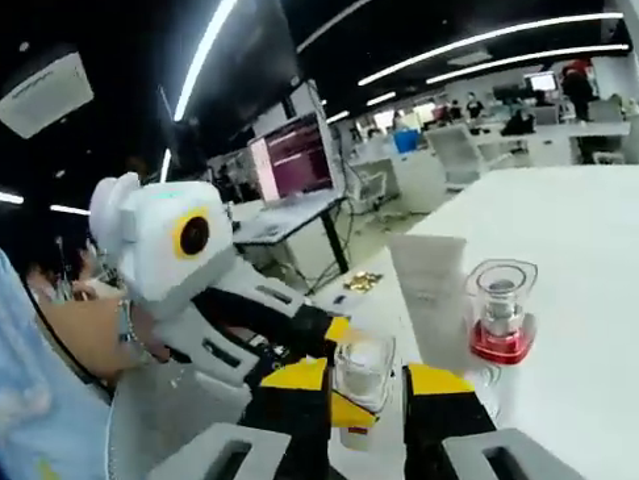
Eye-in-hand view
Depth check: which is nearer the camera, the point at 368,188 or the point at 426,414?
The nearer one is the point at 426,414.

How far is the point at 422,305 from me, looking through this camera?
17cm from the camera.

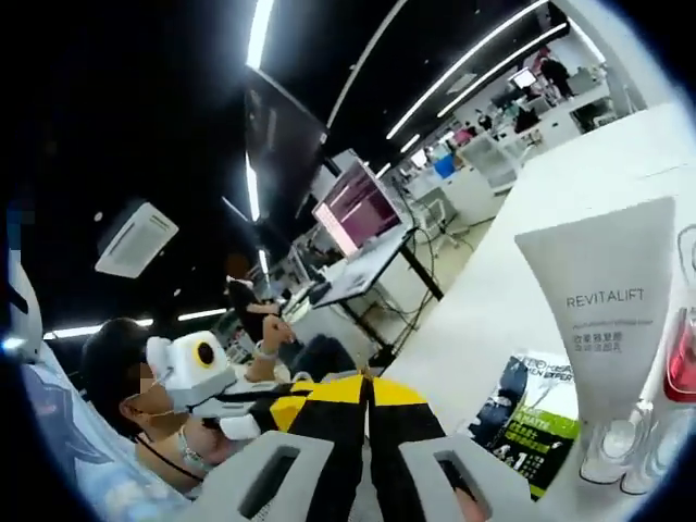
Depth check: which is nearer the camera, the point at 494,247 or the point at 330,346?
The nearer one is the point at 494,247.

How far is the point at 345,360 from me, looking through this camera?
150cm from the camera.

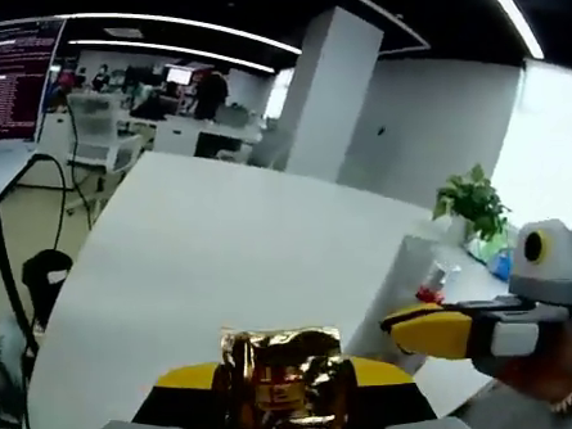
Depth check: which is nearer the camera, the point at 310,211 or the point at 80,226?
The nearer one is the point at 310,211.

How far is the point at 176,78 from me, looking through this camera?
449cm from the camera.

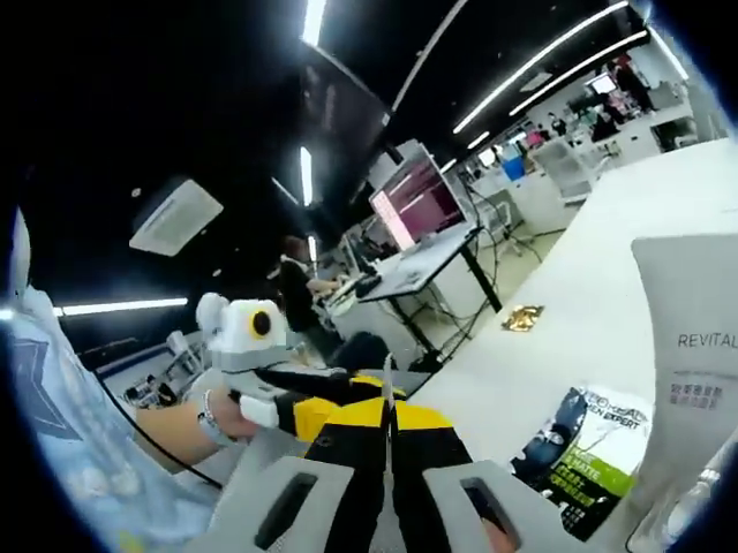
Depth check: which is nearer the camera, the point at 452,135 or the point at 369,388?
The nearer one is the point at 369,388.

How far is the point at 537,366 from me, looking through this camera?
24cm from the camera.

